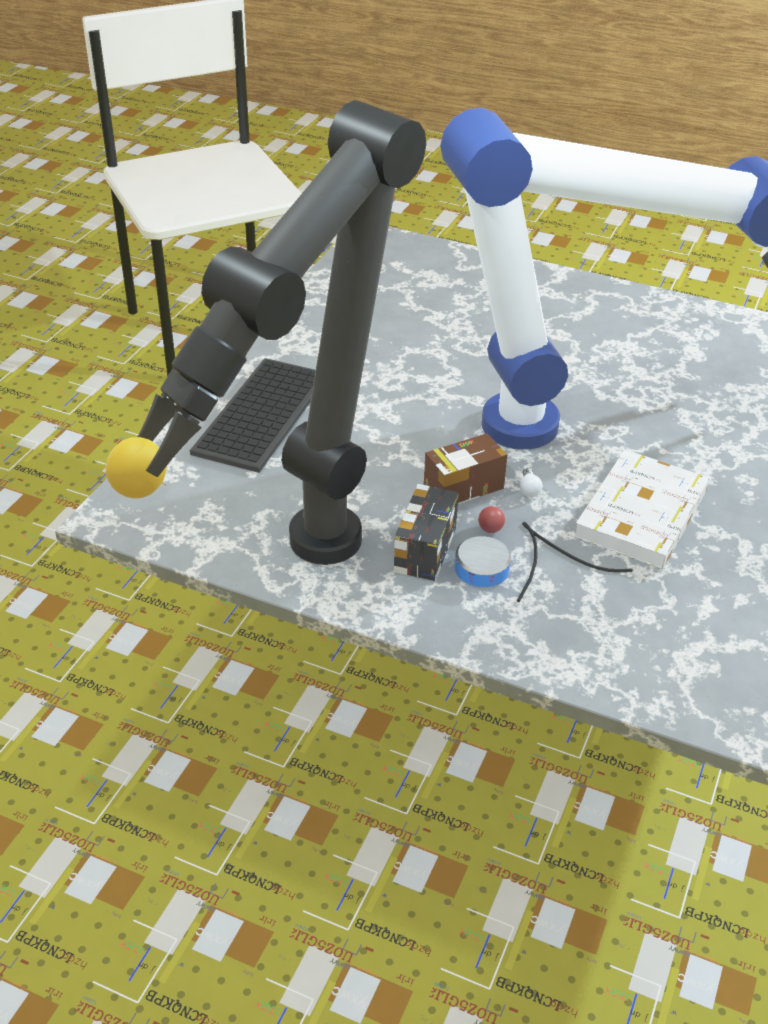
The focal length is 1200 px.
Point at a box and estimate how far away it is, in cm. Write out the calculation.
Location: (425, 532)
Edges: (409, 574), (441, 489)
Size in the image = sqrt((441 - 409)^2 + (574 - 489)^2) = 91 px
Physical size ≈ 14.5 cm
Distance from the camera = focal length * physical size / size in the image = 1200 * 14.5 / 91 = 191.2 cm
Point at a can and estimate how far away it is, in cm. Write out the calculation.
Location: (482, 561)
Edges: (455, 562), (510, 562)
Size in the image = 510 - 455 = 55 px
Physical size ≈ 8.3 cm
Distance from the camera = focal length * physical size / size in the image = 1200 * 8.3 / 55 = 181.1 cm
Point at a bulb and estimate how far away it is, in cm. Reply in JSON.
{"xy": [530, 483], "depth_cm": 195.2}
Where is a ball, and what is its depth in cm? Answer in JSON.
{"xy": [491, 519], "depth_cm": 187.9}
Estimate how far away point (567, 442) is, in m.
2.09
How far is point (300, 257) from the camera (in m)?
1.46
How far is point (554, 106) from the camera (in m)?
4.32
